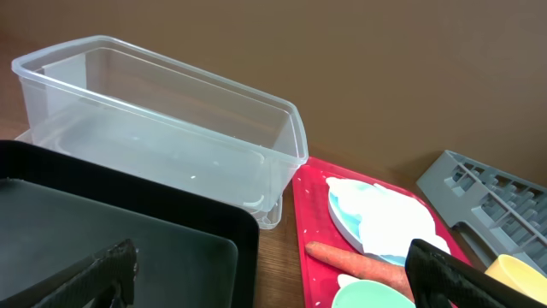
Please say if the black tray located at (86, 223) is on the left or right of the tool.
Left
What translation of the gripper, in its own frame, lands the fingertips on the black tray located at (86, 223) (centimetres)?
Left 17.9 centimetres, down 10.2 centimetres, forward 13.6 centimetres
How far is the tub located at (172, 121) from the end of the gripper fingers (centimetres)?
21.8 centimetres
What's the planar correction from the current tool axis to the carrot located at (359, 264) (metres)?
Right 0.100 metres, down 0.184 metres
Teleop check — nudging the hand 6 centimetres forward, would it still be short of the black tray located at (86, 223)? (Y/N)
Y
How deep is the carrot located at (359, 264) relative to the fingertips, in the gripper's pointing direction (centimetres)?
16.2 centimetres
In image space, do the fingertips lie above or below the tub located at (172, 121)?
Below
